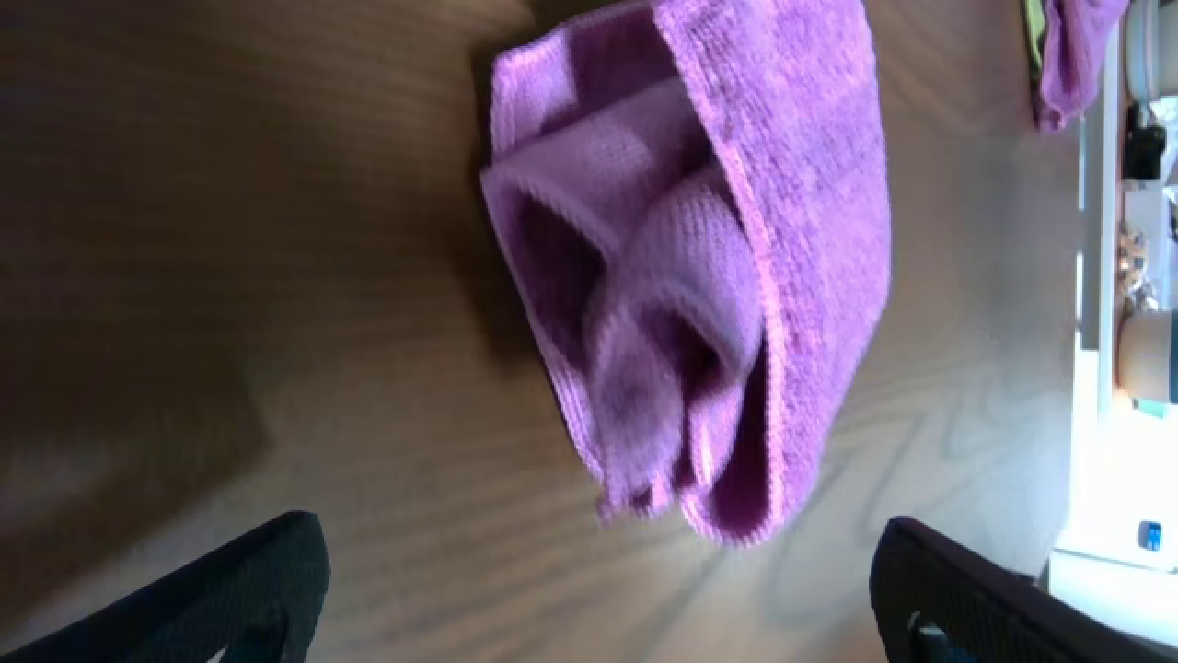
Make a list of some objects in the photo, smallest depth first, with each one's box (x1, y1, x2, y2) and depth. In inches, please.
purple cloth: [482, 0, 891, 545]; 4.5 in
purple cloth: [1034, 0, 1128, 131]; 21.3 in
black plastic object: [1123, 105, 1167, 180]; 42.8 in

